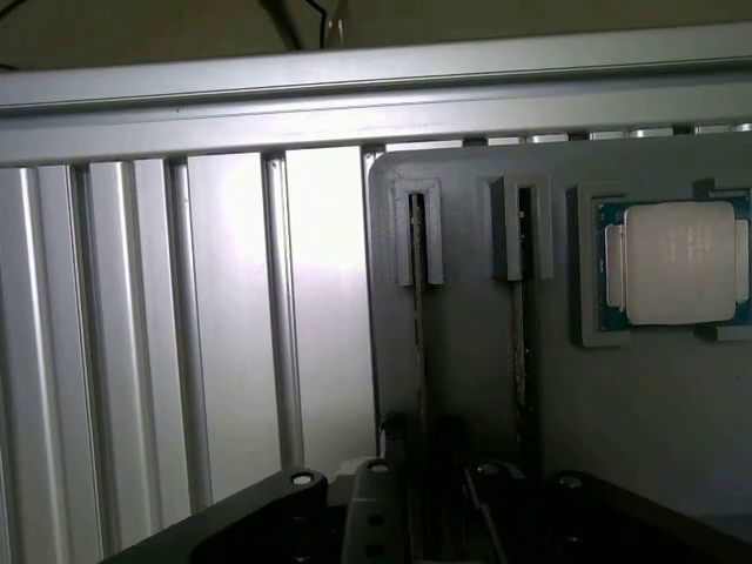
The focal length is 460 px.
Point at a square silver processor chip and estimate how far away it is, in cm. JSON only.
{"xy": [683, 264], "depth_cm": 15.7}
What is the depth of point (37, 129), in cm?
18.2
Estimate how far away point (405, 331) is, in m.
0.174
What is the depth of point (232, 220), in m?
0.182
